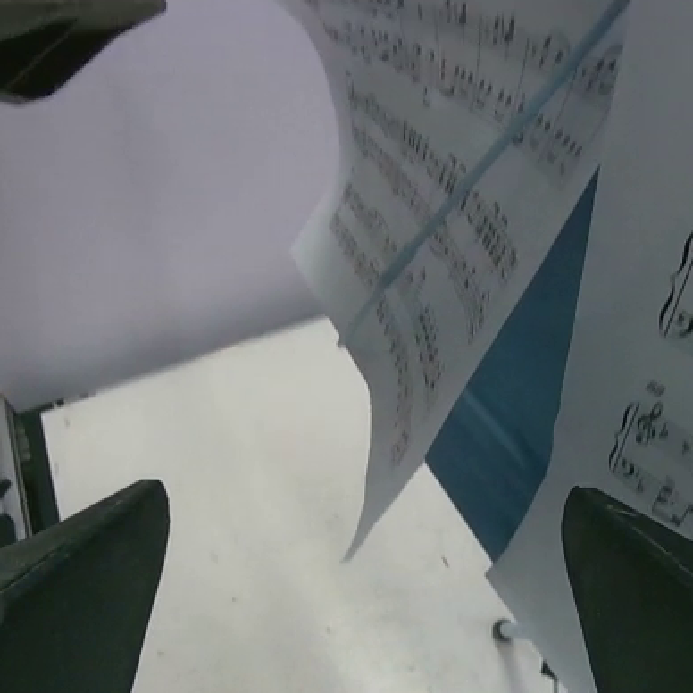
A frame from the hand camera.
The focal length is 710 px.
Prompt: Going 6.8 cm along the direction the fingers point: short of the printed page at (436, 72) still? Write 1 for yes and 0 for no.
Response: 1

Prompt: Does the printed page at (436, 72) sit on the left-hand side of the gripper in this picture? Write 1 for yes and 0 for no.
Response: 0

